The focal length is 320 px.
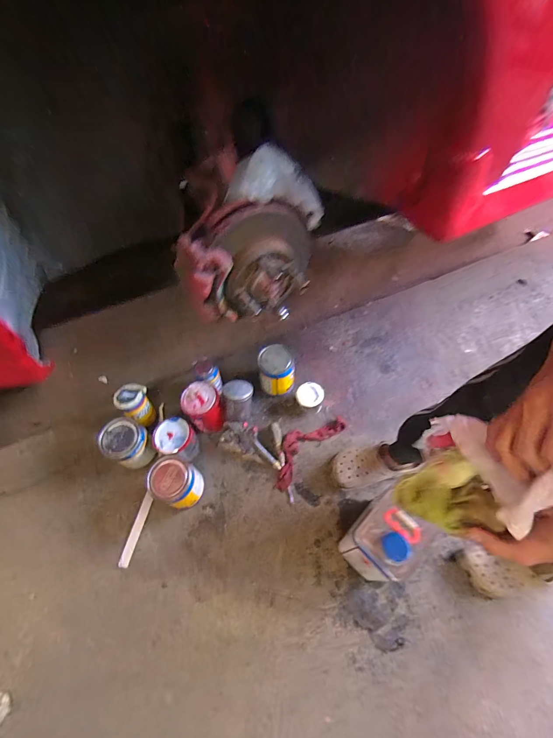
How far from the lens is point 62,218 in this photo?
1.915 ft

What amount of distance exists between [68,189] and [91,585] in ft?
2.820

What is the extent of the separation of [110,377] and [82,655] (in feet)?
2.919

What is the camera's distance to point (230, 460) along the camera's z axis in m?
0.927

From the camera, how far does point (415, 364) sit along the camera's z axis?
1111 millimetres

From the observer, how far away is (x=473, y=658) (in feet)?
2.253

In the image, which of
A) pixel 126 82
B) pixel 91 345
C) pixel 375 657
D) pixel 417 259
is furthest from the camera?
pixel 417 259

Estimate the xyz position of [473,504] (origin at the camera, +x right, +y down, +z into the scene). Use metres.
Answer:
(0.208, 0.143, 0.343)

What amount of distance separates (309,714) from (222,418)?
65.2 cm

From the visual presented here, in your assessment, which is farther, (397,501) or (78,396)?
(78,396)

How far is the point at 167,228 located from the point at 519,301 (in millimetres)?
1334

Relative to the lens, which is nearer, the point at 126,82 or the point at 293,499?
the point at 126,82

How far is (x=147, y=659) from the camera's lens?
2.300 feet

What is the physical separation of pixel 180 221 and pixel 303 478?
704 millimetres

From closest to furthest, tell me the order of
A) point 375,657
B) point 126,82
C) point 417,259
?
point 126,82, point 375,657, point 417,259

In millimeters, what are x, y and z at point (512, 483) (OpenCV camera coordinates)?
(220, 106, 302)

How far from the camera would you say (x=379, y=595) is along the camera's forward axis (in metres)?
0.750

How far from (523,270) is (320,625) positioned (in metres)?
1.531

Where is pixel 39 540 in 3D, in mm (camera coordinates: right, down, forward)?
(-621, 449, 850)

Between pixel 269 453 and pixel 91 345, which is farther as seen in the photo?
pixel 91 345

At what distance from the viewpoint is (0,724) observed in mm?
660

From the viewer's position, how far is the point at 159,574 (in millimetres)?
788

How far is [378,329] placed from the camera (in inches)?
46.42
